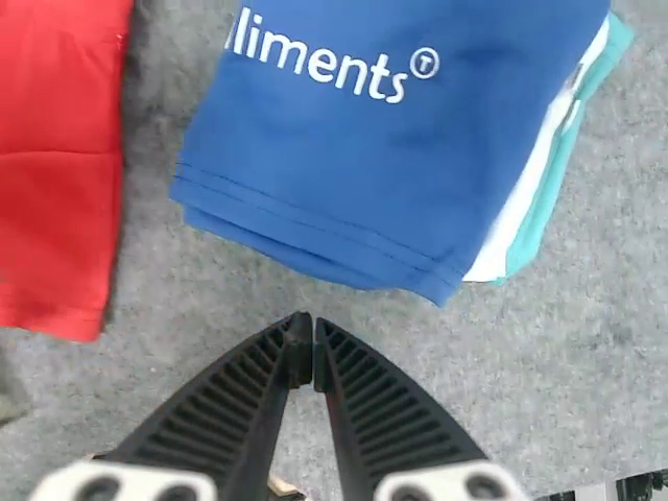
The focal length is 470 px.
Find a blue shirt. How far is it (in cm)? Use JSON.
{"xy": [397, 157], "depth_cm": 20.5}
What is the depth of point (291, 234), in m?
0.204
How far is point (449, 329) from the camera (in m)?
0.282
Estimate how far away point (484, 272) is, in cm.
21.5
